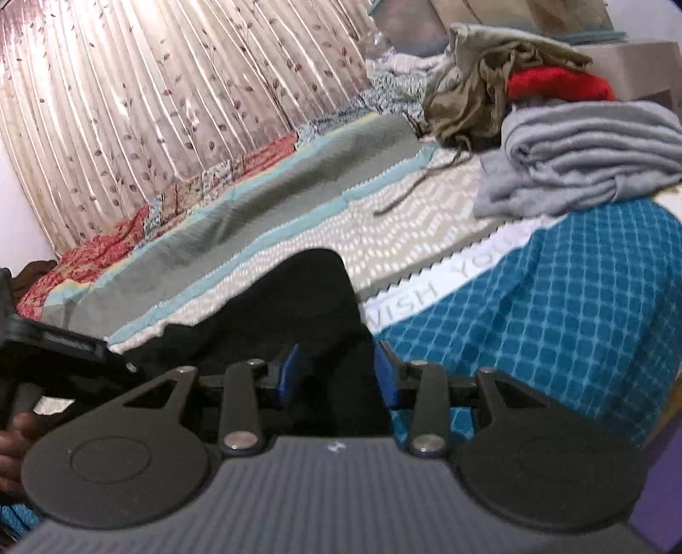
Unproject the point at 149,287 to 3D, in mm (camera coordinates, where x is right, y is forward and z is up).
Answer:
(-474, 731, -26)

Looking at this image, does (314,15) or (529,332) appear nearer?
(529,332)

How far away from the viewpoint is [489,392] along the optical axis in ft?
0.238

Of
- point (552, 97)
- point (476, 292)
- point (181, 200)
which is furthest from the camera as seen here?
point (181, 200)

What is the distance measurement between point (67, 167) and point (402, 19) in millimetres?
1671

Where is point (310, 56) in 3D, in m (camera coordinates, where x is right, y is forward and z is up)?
(-0.102, 1.165, 0.968)

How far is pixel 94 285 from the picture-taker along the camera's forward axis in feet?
2.672

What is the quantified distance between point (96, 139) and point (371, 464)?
5.608ft

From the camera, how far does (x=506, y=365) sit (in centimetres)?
14.7

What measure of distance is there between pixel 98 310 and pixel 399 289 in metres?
0.903

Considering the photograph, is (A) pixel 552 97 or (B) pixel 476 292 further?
(A) pixel 552 97

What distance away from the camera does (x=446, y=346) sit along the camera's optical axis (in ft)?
0.576

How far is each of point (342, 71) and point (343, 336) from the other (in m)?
1.405

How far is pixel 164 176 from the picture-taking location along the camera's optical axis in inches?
49.56

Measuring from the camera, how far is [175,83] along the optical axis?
43.65 inches

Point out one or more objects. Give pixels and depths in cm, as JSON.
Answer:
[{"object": "pants", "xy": [299, 306], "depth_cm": 22.6}, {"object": "curtain", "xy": [149, 106], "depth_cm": 111.9}, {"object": "blue checked cover", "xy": [554, 332], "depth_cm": 14.3}]

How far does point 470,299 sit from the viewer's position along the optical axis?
19.4 cm

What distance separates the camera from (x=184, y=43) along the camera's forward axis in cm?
103.5
